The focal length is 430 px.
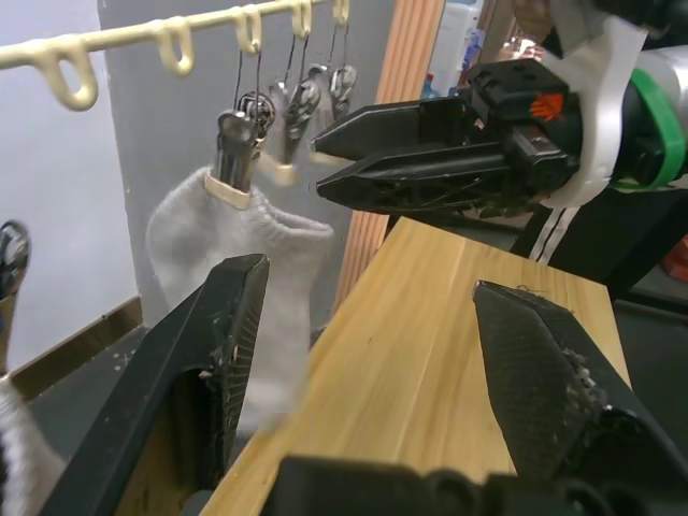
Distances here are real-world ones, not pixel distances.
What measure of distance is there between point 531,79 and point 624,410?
146 mm

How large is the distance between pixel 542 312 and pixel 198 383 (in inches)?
2.43

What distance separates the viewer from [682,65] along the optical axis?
0.163 metres

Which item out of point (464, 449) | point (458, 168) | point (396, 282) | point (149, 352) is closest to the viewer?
point (149, 352)

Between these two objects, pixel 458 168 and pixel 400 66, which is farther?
pixel 400 66

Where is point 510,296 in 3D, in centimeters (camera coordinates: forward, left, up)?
(9.1, -3.6, -0.8)

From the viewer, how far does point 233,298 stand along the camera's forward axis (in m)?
0.076

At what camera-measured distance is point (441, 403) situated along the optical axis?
37.2 centimetres

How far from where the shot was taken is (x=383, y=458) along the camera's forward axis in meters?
0.328

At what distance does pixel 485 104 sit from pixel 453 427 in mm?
275

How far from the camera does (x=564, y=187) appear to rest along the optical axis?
0.167 meters

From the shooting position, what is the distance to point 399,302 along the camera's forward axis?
0.487m

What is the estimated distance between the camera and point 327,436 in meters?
0.342

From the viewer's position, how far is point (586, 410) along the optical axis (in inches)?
2.48

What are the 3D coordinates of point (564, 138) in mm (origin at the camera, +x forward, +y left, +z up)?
(156, -83, 45)

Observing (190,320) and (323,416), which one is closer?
(190,320)

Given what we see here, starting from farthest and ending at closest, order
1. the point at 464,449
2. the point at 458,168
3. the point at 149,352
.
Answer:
the point at 464,449 > the point at 458,168 > the point at 149,352

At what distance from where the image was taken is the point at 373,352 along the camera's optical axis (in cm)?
42.1

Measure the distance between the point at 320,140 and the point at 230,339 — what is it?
0.147 meters

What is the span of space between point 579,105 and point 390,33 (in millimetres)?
441

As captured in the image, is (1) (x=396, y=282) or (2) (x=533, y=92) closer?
(2) (x=533, y=92)

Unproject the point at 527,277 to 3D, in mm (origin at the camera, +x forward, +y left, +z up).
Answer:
(550, -240, -24)
